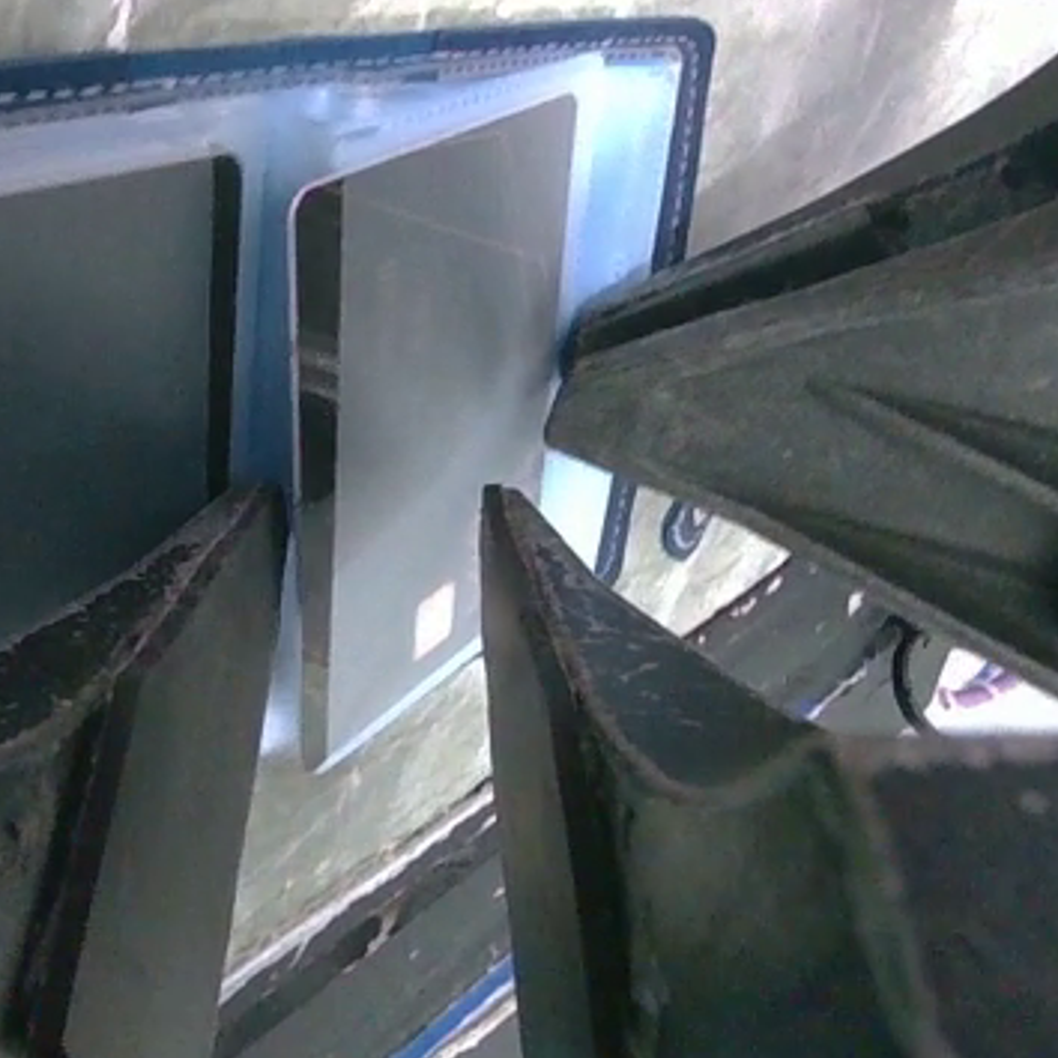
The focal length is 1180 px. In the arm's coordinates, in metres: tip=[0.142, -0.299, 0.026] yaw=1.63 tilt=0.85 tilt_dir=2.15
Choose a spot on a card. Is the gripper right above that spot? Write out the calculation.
Card: at (440, 333)
Spot straight below the gripper: (386, 492)
Error right in the image ≈ 0.010 m
Error up in the image ≈ 0.019 m
Image right, in the arm's axes = (cos(yaw), sin(yaw)) = (cos(1.63), sin(1.63)) = (-0.059, 0.998)
Image up, in the arm's axes = (-sin(yaw), cos(yaw)) = (-0.998, -0.059)
Move = error right · image right + error up · image up = 0.010 · (-0.059, 0.998) + 0.019 · (-0.998, -0.059) = (-0.020, 0.009) m
Target = tip + move = (0.142, -0.299) + (-0.020, 0.009) = (0.122, -0.290) m
Distance to move = √((-0.020)² + 0.009²) = 0.022 m
Lined up (within 0.02 m)? 0.022 ≥ 0.02, so no
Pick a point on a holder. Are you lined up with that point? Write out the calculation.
Holder: at (67, 94)
Spot straight below the gripper: (386, 492)
Error right in the image ≈ -0.032 m
Error up in the image ≈ 0.057 m
Image right, in the arm's axes = (cos(yaw), sin(yaw)) = (cos(1.63), sin(1.63)) = (-0.059, 0.998)
Image up, in the arm's axes = (-sin(yaw), cos(yaw)) = (-0.998, -0.059)
Move = error right · image right + error up · image up = -0.032 · (-0.059, 0.998) + 0.057 · (-0.998, -0.059) = (-0.055, -0.035) m
Target = tip + move = (0.142, -0.299) + (-0.055, -0.035) = (0.087, -0.334) m
Distance to move = √((-0.055)² + (-0.035)²) = 0.065 m
Lined up (within 0.02 m)? 0.065 ≥ 0.02, so no
